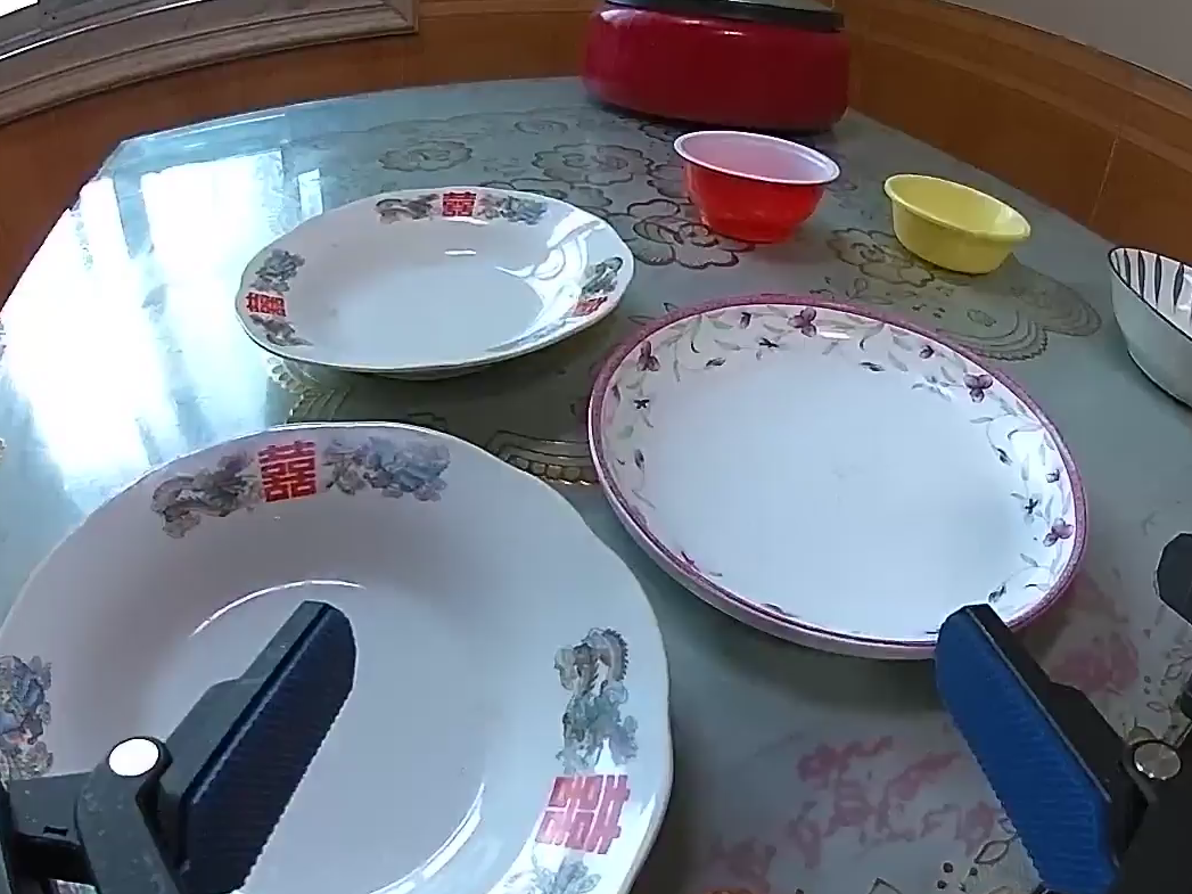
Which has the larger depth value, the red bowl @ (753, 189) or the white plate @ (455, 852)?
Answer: red bowl
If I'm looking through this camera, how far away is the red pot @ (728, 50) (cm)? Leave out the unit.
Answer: 65.8
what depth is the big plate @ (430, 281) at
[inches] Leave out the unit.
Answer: 14.7
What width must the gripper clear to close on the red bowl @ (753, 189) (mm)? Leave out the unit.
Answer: 92
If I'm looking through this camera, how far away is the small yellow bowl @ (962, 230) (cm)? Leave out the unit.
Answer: 43.9
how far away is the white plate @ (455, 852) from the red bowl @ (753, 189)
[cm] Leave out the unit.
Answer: 39.9
